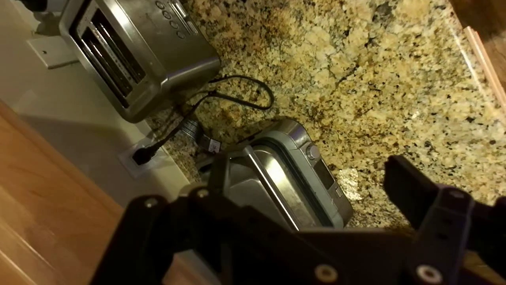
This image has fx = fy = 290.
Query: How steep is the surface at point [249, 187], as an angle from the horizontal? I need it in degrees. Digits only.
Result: 1
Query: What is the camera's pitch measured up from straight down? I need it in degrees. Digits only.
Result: 38
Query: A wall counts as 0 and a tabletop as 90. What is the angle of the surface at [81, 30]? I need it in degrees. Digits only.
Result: 82
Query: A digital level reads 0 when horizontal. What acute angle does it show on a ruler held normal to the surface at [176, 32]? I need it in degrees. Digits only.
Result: 1
